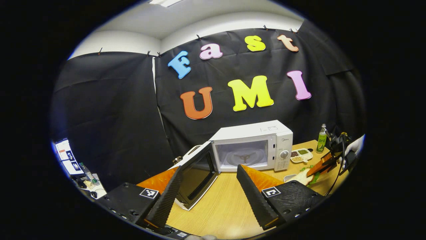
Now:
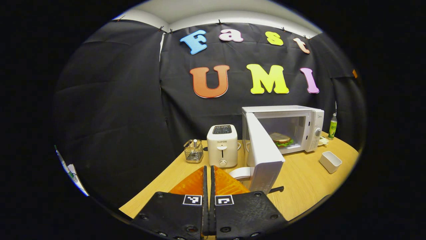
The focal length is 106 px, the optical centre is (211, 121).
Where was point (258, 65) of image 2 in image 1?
[239, 80]
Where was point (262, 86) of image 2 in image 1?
[244, 102]
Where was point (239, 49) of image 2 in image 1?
[220, 66]
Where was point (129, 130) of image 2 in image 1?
[140, 148]
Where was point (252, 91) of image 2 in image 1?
[234, 109]
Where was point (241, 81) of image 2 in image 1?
[224, 100]
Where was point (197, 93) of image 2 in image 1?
[188, 116]
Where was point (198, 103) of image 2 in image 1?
[190, 124]
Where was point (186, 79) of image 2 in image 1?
[178, 103]
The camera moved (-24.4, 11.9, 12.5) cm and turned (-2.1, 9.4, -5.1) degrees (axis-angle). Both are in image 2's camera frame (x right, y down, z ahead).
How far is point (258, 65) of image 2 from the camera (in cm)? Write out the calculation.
Match in image 1: (239, 80)
Lens distortion: too large to triangulate
Estimated depth: about 69.0 cm
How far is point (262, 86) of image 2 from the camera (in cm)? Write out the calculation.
Match in image 1: (244, 102)
Lens distortion: too large to triangulate
Estimated depth: about 71.7 cm
